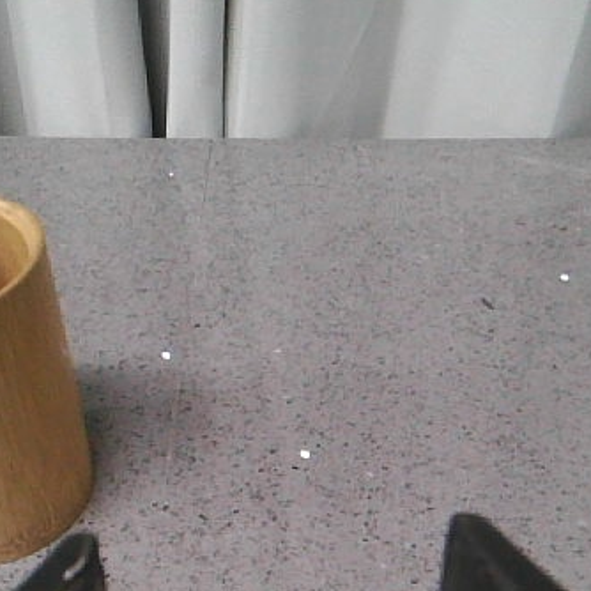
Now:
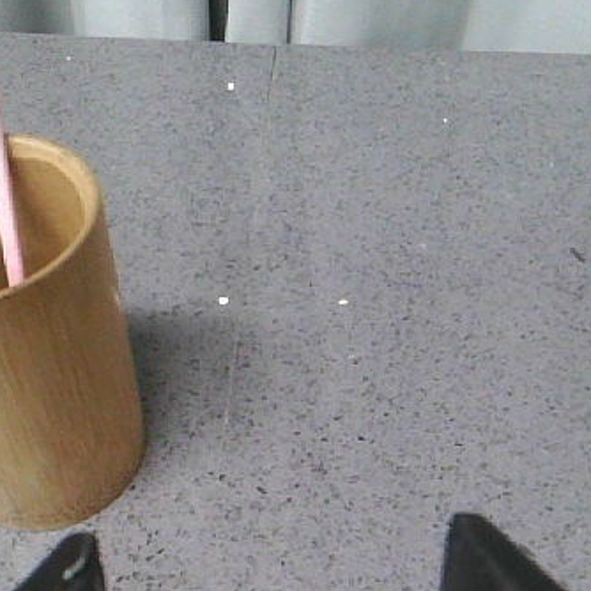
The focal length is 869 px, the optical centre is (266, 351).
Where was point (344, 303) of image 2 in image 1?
[277, 352]
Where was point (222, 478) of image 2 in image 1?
[165, 508]
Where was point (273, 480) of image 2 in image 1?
[213, 508]
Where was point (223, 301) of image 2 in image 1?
[166, 355]
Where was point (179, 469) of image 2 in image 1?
[125, 503]
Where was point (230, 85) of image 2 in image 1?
[171, 173]
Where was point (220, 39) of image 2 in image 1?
[161, 136]
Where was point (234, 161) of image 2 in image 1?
[175, 237]
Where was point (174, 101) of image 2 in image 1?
[119, 188]
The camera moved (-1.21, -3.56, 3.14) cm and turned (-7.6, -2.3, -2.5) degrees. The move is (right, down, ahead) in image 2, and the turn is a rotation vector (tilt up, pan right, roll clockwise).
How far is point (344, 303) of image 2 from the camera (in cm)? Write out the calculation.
In image 1: (277, 352)
Lens distortion: small
Corrected for the turn = (277, 352) rotated by (7.6, 2.3, 2.5) degrees = (315, 237)
Parallax in y = 237 - 303 = -66 px
Pixels from centre = 237 - 351 = -114 px
Depth = (focal length * move down - pixels from centre * move ahead) / parallax = (869 * (-3.56) - (-114) * 3.14) / (-66) = (-3093.64 - (-357.96)) / (-66) = -2735.68 / (-66) = 41.4 cm
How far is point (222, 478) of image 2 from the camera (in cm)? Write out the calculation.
In image 1: (165, 508)
Lens distortion: small
Corrected for the turn = (165, 508) rotated by (7.6, 2.3, 2.5) degrees = (197, 387)
Parallax in y = 387 - 478 = -91 px
Pixels from centre = 387 - 351 = 36 px
Depth = (focal length * move down - pixels from centre * move ahead) / parallax = (869 * (-3.56) - 36 * 3.14) / (-91) = (-3093.64 - 113.04) / (-91) = -3206.68 / (-91) = 35.2 cm
